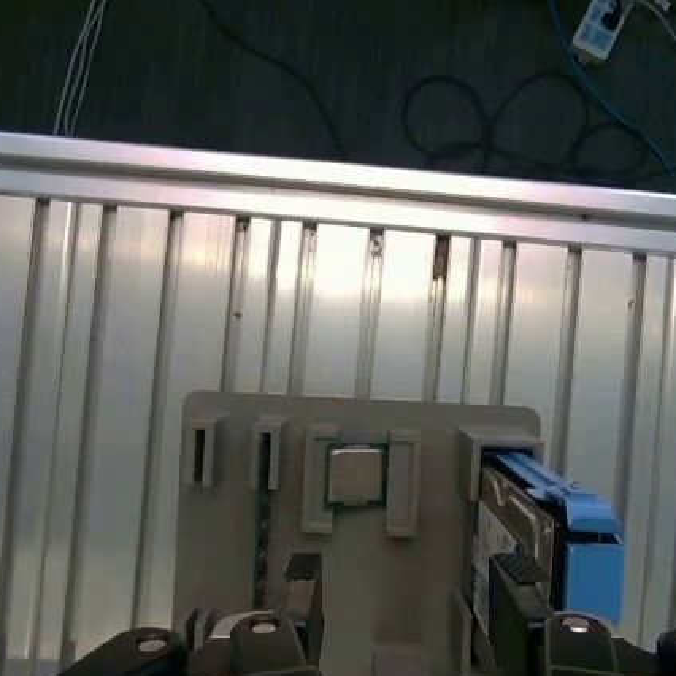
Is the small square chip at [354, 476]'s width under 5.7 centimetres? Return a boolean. true
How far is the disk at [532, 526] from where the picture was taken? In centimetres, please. 24.2
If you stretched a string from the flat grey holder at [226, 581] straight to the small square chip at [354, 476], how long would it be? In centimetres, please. 9.7
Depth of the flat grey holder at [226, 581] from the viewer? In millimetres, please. 360
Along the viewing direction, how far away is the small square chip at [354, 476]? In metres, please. 0.354
